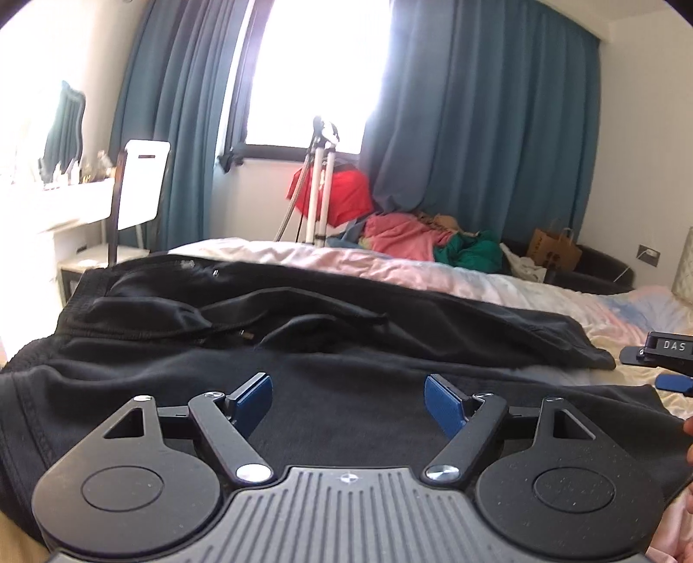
- Estimate the camera's range to the point at x=501, y=129. Answer in m. Return JSON.
- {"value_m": 1.58}
- How far is the point at x=522, y=273 from me, looking through this camera, in m? Return JSON.
- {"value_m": 1.40}
- Quick one: depth of the point at x=534, y=171, in m? Return JSON.
- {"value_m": 1.67}
- How far into the scene is the point at x=455, y=46, counting from the camera, in m? Return JSON.
- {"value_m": 1.35}
- Can you tell how far the point at x=196, y=204 is from the camera, in m? Return JSON.
- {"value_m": 1.62}
- distance camera the point at x=593, y=192
Answer in m. Return JSON.
- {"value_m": 1.66}
